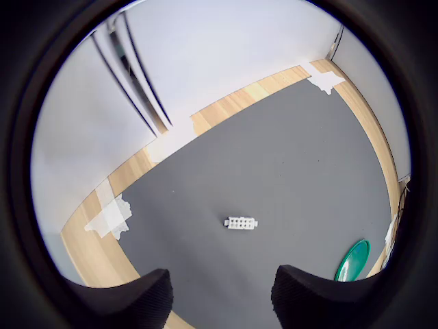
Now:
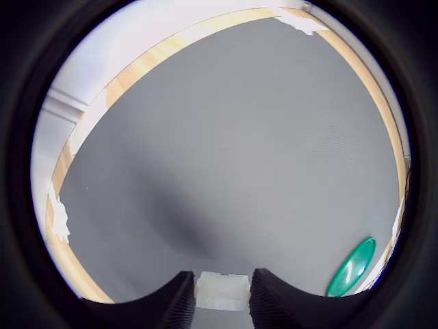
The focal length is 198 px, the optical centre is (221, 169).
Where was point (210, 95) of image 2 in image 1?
[273, 143]
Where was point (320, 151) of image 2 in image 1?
[329, 180]
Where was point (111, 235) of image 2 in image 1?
[192, 228]
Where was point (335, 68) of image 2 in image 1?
[345, 123]
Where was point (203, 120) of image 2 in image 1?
[270, 158]
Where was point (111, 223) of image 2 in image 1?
[196, 218]
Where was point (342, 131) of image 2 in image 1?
[343, 168]
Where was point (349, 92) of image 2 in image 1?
[351, 141]
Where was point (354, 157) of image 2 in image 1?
[350, 184]
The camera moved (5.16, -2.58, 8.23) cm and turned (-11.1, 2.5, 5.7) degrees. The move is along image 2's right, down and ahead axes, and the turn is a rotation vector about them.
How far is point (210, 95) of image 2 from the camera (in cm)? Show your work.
Same point in image 1: (273, 143)
Lens distortion: too large to triangulate
Estimated depth ≈ 11.9 cm
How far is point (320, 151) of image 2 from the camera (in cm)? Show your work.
Same point in image 1: (329, 180)
Lens distortion: too large to triangulate
Estimated depth ≈ 11.9 cm
